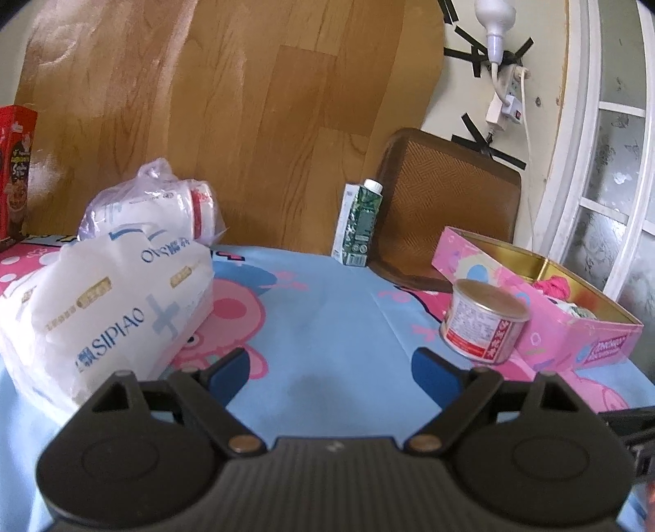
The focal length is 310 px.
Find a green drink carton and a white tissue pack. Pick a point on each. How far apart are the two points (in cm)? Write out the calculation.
Green drink carton: pixel (360, 206), depth ≈ 42.8 cm
White tissue pack: pixel (121, 300), depth ≈ 12.2 cm
Offset in the image plane ≈ 18.3 cm
Depth offset = 42.8 - 12.2 = 30.6 cm
Distance = sqrt(offset in the image plane^2 + depth offset^2) = sqrt(18.3^2 + 30.6^2) = 35.7 cm
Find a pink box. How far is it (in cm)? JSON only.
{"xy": [556, 340], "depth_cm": 24.4}
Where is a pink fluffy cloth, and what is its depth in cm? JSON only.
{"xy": [558, 289], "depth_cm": 43.9}
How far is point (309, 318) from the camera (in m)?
0.269
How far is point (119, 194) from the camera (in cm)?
28.2
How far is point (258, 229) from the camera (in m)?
0.465
